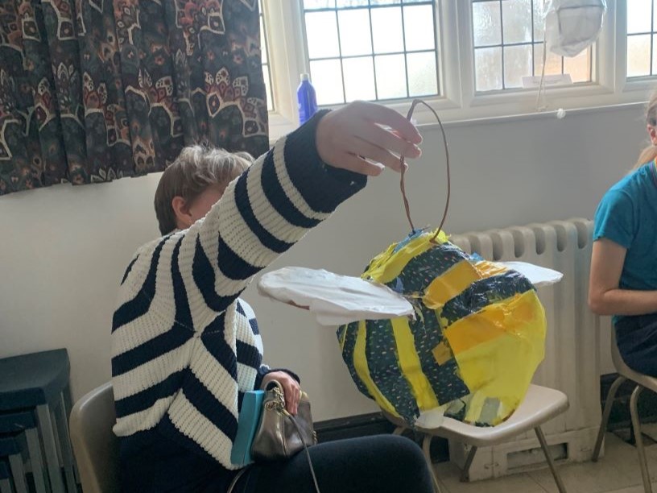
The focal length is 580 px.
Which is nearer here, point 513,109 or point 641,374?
point 641,374

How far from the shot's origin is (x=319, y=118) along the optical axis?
0.71m

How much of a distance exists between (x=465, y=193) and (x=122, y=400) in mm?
1380

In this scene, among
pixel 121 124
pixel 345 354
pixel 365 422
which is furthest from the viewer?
pixel 365 422

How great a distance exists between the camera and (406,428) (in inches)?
65.7

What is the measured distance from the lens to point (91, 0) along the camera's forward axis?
162 cm

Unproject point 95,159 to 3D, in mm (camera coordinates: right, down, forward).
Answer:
(-667, -248, 1650)

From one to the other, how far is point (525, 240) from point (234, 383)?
48.7 inches

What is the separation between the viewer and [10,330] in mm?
1785

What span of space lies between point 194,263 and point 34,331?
123cm

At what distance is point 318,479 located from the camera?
995 millimetres

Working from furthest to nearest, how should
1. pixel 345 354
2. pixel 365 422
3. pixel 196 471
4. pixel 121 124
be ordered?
pixel 365 422 → pixel 121 124 → pixel 345 354 → pixel 196 471

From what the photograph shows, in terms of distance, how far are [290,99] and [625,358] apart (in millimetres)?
1361

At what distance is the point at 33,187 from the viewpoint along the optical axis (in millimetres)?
1684

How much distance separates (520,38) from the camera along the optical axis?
7.30 feet

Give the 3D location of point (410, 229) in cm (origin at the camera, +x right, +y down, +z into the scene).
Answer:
(28, -6, 196)

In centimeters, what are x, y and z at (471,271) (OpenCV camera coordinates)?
(25, 4, 100)

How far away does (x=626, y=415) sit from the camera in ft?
7.31

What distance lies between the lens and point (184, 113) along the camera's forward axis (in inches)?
66.6

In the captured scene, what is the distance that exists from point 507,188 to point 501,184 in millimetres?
30

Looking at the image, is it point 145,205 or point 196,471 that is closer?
point 196,471

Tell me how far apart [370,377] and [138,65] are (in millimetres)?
1114

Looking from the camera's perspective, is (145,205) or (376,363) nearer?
(376,363)
